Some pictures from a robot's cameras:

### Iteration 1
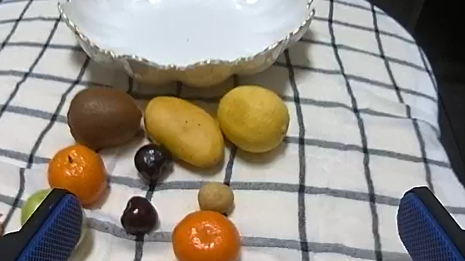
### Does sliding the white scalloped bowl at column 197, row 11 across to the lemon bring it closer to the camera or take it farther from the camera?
Closer

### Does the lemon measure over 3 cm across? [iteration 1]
Yes


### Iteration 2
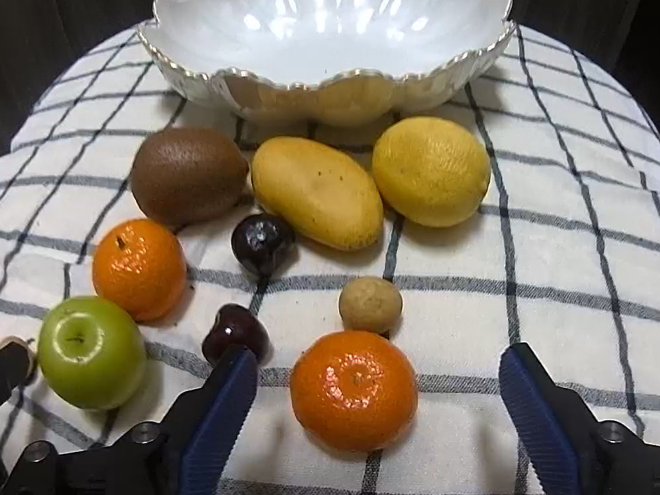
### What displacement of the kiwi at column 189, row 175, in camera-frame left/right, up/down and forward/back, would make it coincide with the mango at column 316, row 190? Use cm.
Right: 6.2 cm, then down: 0.8 cm, then forward: 0.8 cm

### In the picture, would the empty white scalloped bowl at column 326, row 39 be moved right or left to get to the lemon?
Right

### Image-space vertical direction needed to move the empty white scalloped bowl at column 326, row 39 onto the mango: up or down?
Down

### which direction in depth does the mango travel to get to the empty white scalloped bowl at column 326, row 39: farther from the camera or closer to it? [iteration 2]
Farther

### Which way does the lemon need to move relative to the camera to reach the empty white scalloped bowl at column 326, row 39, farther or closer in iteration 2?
Farther

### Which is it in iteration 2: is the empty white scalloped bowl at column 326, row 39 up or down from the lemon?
Up

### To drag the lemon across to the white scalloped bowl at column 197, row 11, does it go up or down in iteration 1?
Up

